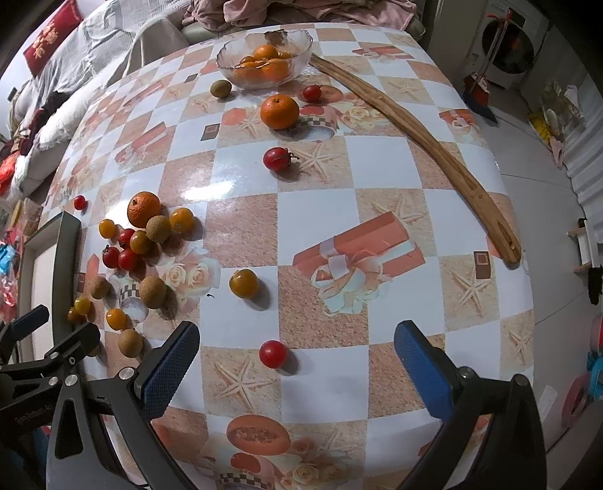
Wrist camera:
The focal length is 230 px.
width of the red cherry tomato near (273, 352) ... 0.7 inches
camera depth of the red fruit near (277, 159) ... 7.1 inches
distance between the red cherry tomato near (273, 352) and the long wooden stick near (478, 199) ... 8.6 inches
